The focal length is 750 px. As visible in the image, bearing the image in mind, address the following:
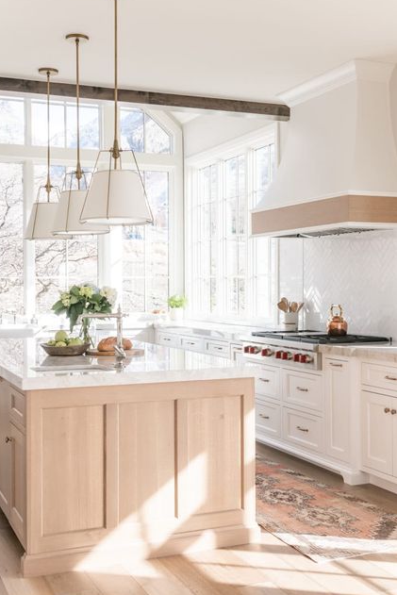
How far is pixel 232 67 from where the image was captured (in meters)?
5.29

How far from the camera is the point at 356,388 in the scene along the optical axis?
489cm

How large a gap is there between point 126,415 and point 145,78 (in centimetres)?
296

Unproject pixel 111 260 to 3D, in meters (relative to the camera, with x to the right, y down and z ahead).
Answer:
(-0.99, -0.42, 8.53)

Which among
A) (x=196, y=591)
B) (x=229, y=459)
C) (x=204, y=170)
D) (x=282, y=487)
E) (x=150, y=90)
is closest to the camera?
(x=196, y=591)

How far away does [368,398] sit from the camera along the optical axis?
15.8 ft

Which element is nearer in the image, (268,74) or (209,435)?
(209,435)

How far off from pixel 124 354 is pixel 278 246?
129 inches

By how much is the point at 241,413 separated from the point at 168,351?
3.04 feet

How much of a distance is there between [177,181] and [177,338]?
2.10 metres

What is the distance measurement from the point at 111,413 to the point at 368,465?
2060 mm

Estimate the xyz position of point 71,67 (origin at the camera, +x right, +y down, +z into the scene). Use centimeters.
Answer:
(-89, -161, 523)

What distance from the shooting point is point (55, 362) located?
3993mm

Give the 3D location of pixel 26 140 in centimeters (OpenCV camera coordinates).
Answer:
(-188, -171, 817)

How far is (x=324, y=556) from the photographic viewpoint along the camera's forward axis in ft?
11.9

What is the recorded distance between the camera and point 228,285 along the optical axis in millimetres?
8013

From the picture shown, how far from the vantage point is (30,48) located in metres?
4.85

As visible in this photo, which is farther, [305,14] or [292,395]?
[292,395]

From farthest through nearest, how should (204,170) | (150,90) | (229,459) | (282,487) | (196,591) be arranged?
1. (204,170)
2. (150,90)
3. (282,487)
4. (229,459)
5. (196,591)

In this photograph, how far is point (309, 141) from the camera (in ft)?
19.0

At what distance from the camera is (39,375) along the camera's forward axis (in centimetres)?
339

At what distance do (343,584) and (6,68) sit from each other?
13.2 feet

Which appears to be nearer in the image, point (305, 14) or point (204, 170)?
point (305, 14)
